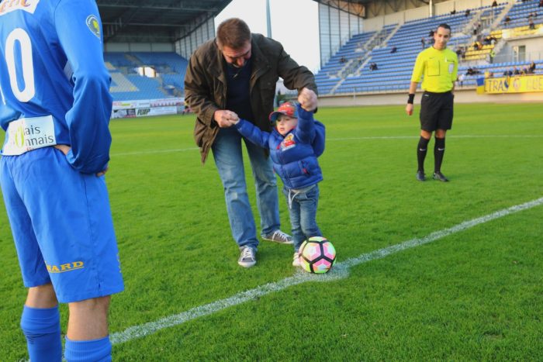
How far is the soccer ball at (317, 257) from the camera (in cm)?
344.7
